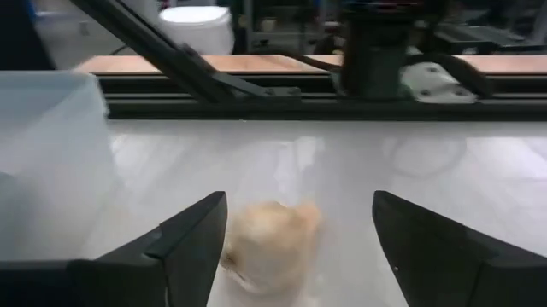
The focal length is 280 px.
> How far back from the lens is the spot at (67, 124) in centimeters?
13.1 cm, roughly.
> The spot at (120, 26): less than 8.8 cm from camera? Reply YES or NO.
NO
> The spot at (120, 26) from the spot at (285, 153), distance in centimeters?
Somewhere around 16.2 cm.
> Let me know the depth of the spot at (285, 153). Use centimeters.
Somewhere near 21.2 cm.
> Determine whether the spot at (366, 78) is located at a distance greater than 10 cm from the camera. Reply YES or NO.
YES
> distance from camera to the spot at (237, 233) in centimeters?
Depth: 11.3 cm.
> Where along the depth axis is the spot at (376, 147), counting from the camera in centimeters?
21.8 cm, roughly.
